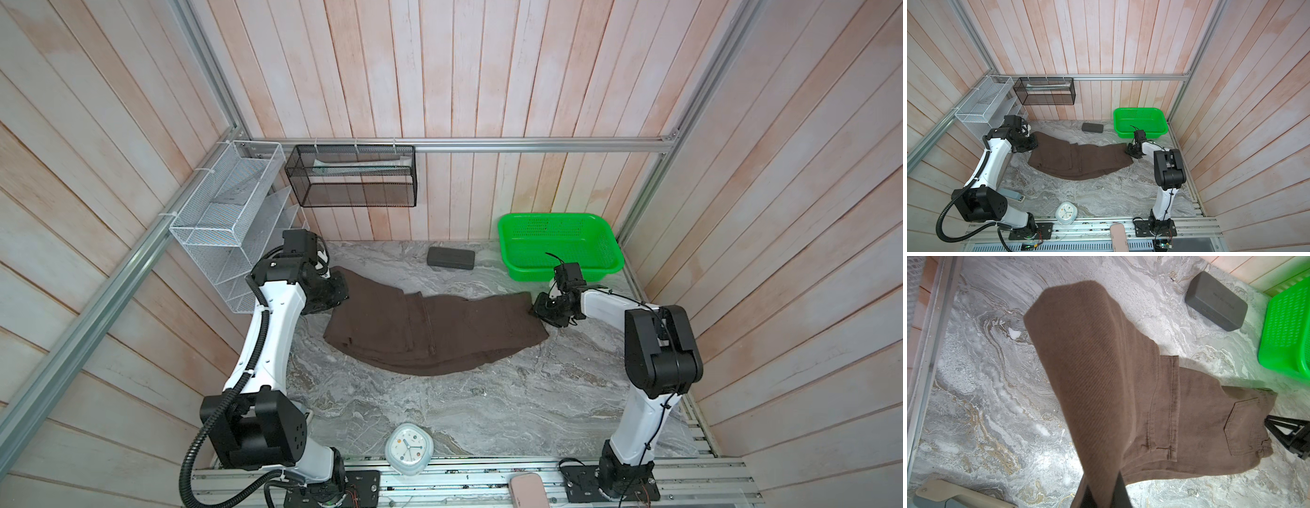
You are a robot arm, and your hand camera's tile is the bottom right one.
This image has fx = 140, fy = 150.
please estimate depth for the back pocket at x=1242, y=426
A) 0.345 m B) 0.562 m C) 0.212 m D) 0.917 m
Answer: A
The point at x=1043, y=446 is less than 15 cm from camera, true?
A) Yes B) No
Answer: B
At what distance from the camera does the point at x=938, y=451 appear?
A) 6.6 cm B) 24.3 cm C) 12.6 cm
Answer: B
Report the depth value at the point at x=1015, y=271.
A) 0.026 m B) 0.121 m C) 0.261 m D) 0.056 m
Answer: C
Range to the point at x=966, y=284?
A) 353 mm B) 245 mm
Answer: B
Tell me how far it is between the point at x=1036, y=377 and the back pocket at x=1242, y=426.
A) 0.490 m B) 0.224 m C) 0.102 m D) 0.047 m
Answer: A
